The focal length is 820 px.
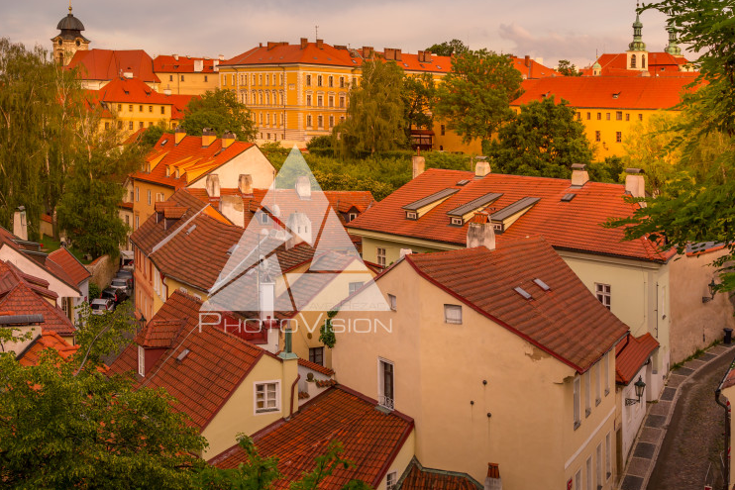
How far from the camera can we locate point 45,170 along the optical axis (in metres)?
45.2

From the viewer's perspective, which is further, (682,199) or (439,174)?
(439,174)

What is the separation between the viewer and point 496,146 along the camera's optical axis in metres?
58.8

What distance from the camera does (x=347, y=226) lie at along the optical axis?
133ft

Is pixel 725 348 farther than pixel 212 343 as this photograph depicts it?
Yes

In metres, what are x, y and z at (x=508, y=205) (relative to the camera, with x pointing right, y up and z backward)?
(6.00, 1.70, -35.66)

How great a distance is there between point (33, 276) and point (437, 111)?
161 ft

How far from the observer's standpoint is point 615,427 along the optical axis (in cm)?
2374

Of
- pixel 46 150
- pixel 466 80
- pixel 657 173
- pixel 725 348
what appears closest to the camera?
pixel 725 348

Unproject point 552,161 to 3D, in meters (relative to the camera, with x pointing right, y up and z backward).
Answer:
(12.20, 5.54, -55.63)

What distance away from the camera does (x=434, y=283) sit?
1924 cm

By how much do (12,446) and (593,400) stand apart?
14.8 m

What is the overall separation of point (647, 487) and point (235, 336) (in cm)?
1220

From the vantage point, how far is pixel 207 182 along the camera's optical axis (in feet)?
144

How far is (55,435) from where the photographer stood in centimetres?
1092

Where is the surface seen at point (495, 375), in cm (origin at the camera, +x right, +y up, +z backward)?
(291, -299, -1906)

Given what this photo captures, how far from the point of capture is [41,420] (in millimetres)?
10962

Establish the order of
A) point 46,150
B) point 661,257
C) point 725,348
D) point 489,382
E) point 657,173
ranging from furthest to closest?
point 657,173
point 46,150
point 725,348
point 661,257
point 489,382

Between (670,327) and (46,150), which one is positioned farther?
(46,150)

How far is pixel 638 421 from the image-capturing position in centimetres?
2692

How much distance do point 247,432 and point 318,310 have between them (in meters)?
5.34

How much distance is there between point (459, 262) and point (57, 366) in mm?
10940

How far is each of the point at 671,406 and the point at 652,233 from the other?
19.7 meters
